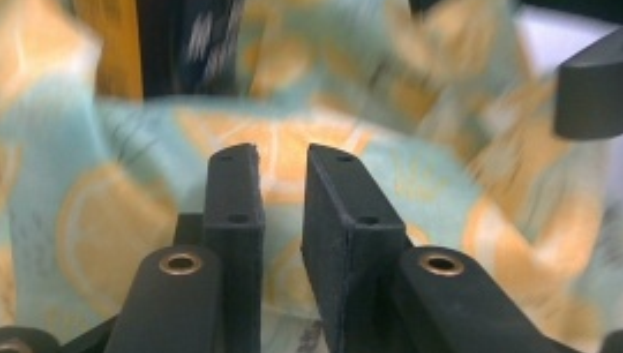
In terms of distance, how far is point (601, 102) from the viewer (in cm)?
10.9

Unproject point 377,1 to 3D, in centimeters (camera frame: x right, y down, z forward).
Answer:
(2.4, -6.5, 19.5)

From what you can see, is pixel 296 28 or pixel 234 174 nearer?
pixel 234 174

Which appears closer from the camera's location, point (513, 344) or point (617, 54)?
point (513, 344)

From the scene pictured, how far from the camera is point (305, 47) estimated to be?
204 millimetres

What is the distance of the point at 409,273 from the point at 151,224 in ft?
0.184

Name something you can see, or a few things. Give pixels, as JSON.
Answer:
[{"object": "dark-labelled orange bottle", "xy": [162, 5]}, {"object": "cloth", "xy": [104, 213]}]

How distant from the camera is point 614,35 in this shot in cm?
10.8

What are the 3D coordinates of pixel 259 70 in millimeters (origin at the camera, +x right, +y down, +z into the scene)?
(-22, -43, 205)

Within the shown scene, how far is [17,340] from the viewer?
2.24 inches

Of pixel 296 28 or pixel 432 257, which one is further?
pixel 296 28

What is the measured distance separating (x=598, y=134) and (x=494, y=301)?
0.065 meters

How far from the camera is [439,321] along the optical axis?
0.062 m

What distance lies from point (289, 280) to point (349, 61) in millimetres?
120

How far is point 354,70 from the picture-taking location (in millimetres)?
205

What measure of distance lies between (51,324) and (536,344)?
95mm

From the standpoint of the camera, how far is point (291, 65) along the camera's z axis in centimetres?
20.5

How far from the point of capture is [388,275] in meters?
0.079
